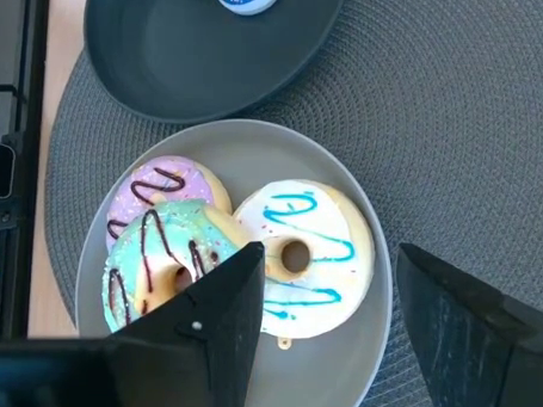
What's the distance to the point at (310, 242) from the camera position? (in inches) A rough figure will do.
About 8 inches
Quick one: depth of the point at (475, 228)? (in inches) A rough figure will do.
About 8 inches
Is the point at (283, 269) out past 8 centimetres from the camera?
Yes
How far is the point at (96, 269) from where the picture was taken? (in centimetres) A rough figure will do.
About 26 centimetres
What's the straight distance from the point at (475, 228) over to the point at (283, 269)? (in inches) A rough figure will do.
About 4 inches
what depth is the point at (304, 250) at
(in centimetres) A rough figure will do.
About 20 centimetres
